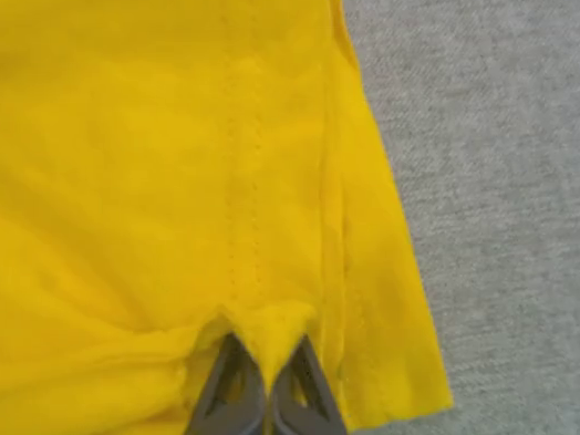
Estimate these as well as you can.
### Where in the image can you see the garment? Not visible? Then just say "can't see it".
(34, 251)

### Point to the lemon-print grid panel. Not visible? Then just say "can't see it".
can't see it

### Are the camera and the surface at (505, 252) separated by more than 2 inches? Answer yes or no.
Yes.

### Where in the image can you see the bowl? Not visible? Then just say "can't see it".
can't see it

